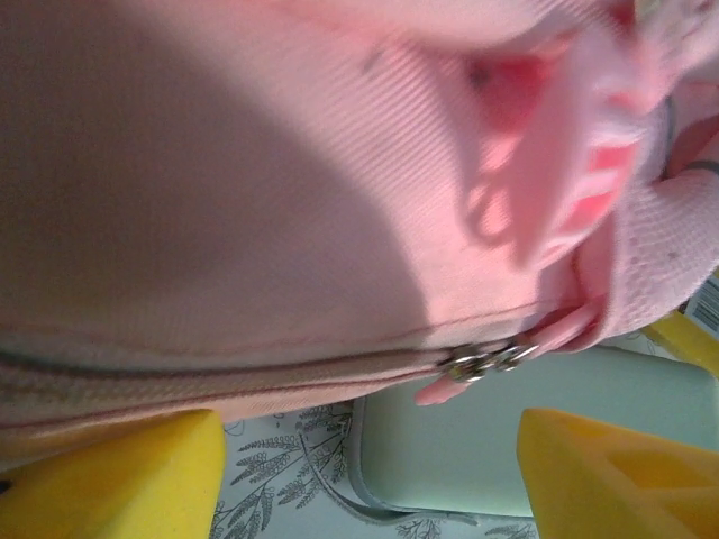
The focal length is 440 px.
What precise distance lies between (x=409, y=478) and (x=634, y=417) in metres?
0.102

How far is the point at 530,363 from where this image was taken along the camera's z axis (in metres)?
0.183

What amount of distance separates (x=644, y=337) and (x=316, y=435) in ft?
0.636

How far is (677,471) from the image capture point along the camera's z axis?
68 millimetres

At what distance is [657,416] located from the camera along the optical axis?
0.188 meters

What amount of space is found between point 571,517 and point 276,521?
5.89 inches

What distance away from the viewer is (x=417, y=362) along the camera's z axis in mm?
88

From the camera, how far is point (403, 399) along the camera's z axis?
0.165 m

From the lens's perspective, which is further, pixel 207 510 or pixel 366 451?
pixel 366 451

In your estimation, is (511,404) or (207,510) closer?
(207,510)

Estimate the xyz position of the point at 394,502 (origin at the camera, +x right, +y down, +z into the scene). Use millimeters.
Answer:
(12, 89, 166)

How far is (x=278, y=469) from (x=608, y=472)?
155 millimetres

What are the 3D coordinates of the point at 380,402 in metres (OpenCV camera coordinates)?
(0.006, 0.050, 0.166)

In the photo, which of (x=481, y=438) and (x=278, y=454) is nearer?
(x=481, y=438)

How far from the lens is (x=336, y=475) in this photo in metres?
0.195

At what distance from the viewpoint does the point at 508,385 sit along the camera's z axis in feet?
0.580

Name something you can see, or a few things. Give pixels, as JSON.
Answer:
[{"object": "pink fabric", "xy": [225, 202]}]

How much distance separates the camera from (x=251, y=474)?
0.186m
